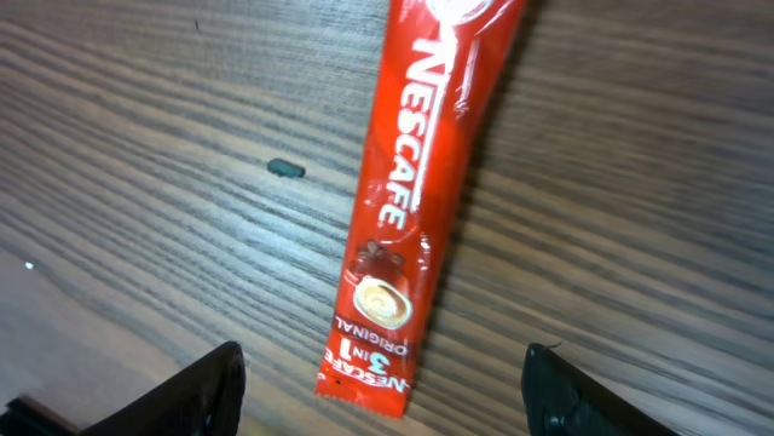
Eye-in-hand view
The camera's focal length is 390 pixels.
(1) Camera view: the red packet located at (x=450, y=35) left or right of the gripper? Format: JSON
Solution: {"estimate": "right"}
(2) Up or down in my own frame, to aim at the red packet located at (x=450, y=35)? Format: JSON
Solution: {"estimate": "up"}
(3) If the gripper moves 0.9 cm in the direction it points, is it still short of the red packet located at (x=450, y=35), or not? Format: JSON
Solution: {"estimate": true}
